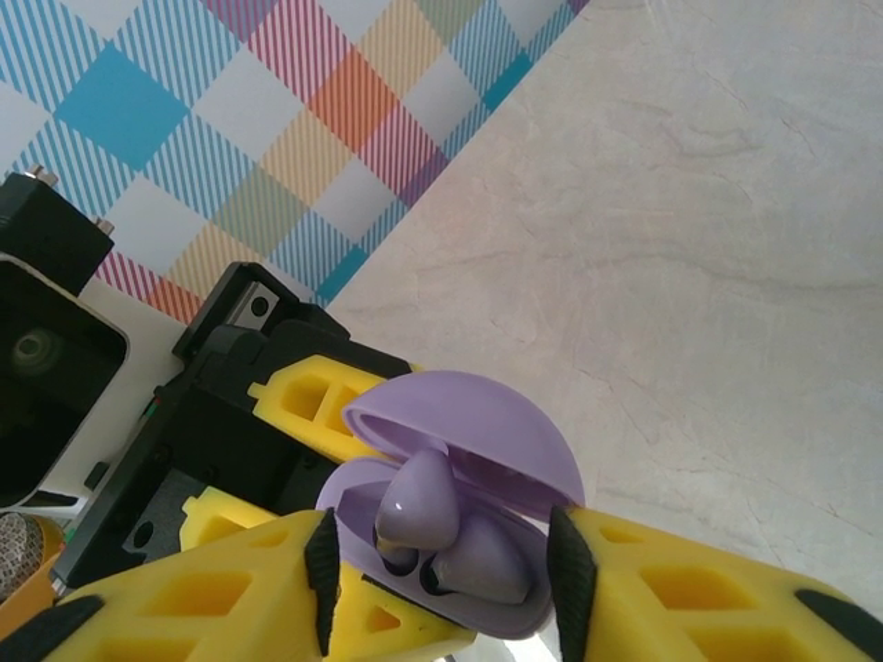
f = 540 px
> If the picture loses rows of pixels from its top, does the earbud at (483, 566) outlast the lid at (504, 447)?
Yes
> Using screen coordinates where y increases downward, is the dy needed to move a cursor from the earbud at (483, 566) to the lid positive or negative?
Negative
